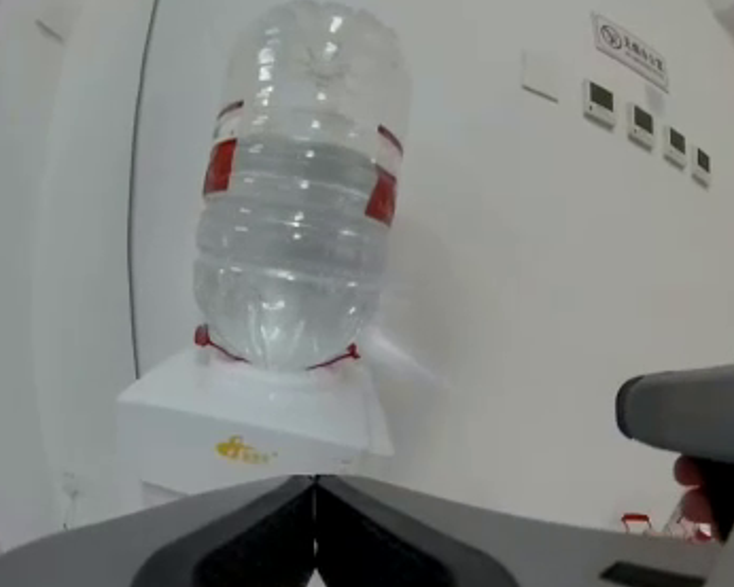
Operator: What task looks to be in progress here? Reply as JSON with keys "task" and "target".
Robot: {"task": "approaching or using a water dispenser", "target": "water dispenser"}
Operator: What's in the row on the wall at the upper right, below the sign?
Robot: It's a row of four small white wall panels with dark screens, like thermostats.
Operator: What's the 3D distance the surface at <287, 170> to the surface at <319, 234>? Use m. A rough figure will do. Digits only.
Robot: 0.07
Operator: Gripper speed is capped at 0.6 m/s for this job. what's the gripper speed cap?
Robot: 0.6 m/s
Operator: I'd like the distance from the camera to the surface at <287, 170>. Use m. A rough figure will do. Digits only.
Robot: 0.30
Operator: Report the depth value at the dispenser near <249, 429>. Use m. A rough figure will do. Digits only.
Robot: 0.28
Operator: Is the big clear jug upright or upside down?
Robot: It's upside down, with its neck end pointing down.
